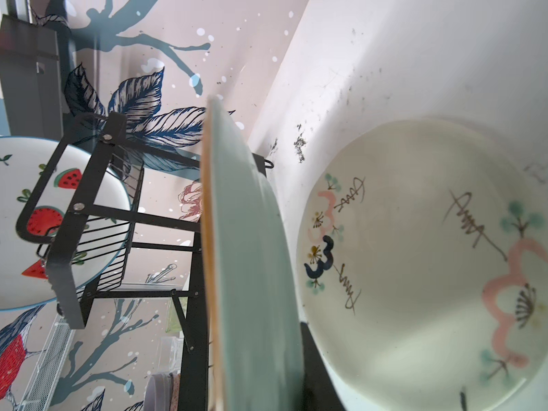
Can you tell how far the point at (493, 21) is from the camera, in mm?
Around 152 mm.

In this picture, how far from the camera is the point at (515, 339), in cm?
Around 11.1 cm.

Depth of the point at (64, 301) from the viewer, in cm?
Around 26.4 cm.

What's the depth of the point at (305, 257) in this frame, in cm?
Around 25.5 cm.

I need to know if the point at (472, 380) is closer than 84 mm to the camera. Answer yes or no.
No.

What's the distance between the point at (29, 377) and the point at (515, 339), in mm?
Around 1066 mm.

